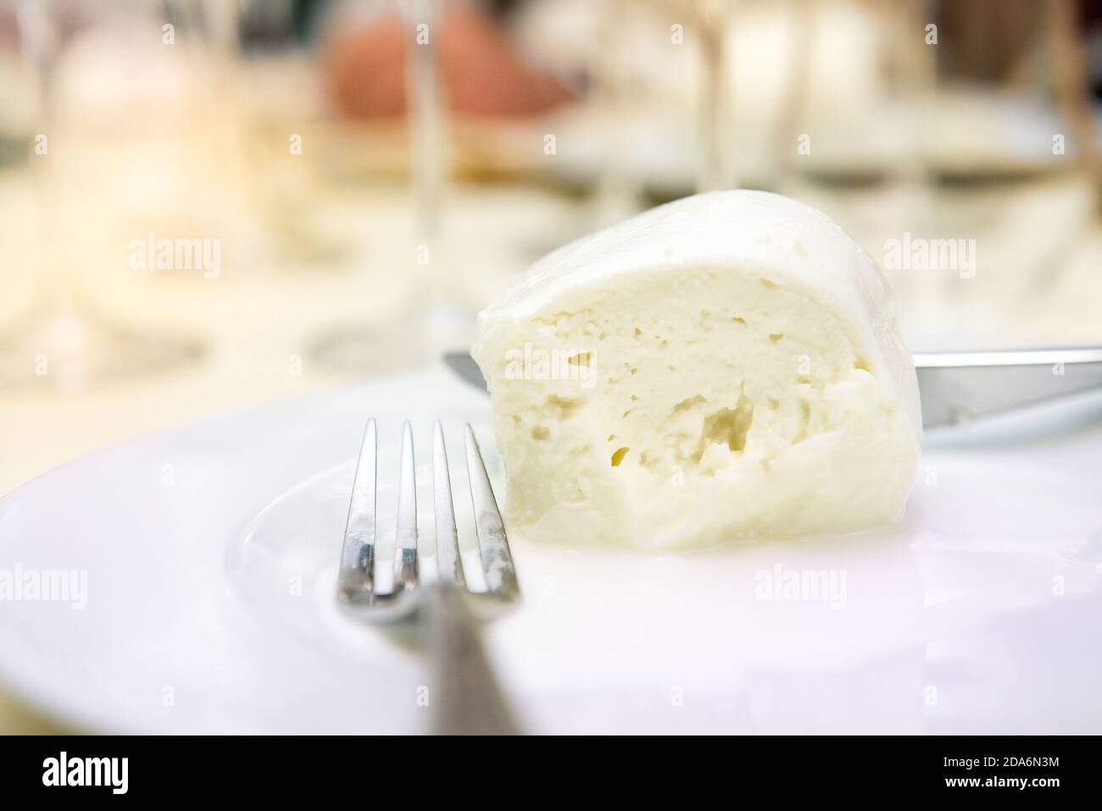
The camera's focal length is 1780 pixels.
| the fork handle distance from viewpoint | 22 centimeters |
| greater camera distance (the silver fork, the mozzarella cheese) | the mozzarella cheese |
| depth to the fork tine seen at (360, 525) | 27 centimeters |
